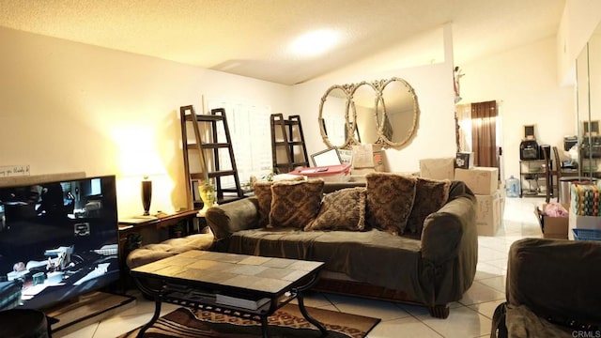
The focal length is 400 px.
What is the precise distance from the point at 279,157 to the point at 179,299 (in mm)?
3612

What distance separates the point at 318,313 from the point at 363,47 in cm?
354

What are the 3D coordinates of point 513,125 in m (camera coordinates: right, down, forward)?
(4.25, -0.87, 7.91)

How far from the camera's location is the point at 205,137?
4.47m

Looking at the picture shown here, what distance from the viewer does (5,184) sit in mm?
2615

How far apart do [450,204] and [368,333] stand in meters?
1.11

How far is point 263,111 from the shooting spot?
5.39 meters

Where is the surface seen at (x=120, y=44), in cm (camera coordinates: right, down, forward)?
(-155, -107, 341)

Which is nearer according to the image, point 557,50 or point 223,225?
point 223,225

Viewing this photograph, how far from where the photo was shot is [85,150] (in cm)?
324

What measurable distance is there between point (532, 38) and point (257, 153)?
5475 mm

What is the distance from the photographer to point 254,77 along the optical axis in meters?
5.26

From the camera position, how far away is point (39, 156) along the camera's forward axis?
291 cm

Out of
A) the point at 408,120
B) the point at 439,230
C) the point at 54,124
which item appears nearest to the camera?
the point at 439,230

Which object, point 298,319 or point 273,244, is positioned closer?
point 298,319

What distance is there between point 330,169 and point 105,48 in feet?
9.31

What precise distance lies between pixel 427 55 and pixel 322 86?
1.76 metres

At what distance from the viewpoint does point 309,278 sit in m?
2.45

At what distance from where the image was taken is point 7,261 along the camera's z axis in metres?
2.35

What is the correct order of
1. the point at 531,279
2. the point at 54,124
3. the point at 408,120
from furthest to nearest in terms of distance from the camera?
the point at 408,120 → the point at 54,124 → the point at 531,279

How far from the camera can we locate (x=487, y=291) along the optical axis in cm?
291

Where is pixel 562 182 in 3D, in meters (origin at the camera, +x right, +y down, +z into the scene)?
(3.13, 0.16, 4.71)

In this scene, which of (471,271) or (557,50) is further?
(557,50)
